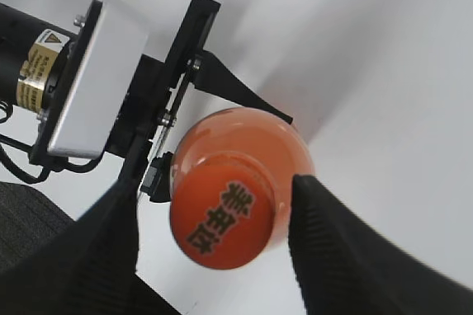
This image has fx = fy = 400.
Measured from the fingertips, the cap located at (221, 218) is 0.015 m away.
